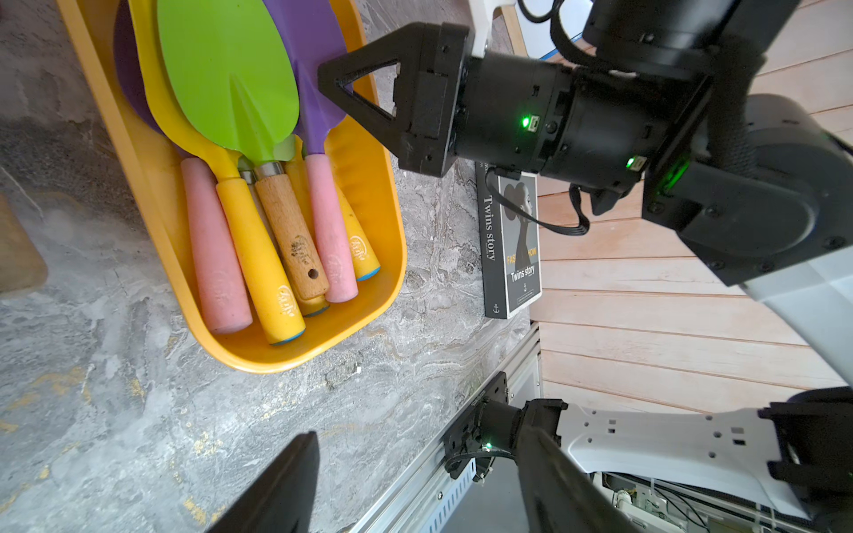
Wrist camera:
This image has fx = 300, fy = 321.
[request] Scanning this photo from bottom to top, which do you reach first, the purple pointed-blade plastic shovel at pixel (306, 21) or the pink handle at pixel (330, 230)? Answer in JSON.
[reply] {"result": "the pink handle"}
[request] If you had to nudge the purple pointed-blade plastic shovel out of the gripper's reach, which direction, left or right, in the camera frame would you nudge it? Answer in JSON.
[reply] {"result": "left"}
